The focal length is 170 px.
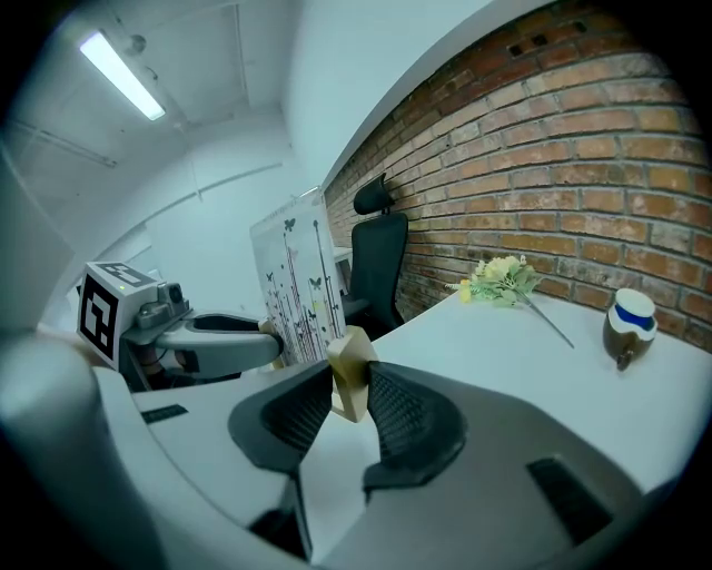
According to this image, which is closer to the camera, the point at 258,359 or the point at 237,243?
the point at 258,359

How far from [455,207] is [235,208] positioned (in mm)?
2525

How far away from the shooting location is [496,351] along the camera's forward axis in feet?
0.732

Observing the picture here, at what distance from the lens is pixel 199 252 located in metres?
1.822

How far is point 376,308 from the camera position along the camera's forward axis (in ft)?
2.813

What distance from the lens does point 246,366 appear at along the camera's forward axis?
105 millimetres

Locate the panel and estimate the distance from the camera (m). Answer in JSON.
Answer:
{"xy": [295, 292], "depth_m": 0.104}

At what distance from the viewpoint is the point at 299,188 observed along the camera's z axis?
84.63 inches

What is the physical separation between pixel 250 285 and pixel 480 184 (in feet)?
8.564

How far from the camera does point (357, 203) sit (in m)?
0.947

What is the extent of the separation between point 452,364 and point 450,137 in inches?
26.67

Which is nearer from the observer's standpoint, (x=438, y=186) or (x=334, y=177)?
(x=438, y=186)

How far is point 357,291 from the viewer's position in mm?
1051

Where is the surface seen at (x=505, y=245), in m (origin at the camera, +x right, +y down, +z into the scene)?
(0.473, -0.116, 0.421)

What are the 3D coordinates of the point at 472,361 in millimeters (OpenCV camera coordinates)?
(191, 129, 228)

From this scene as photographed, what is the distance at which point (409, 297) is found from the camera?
1067 millimetres

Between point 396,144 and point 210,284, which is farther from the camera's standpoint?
point 210,284

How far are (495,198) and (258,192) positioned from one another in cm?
254.9
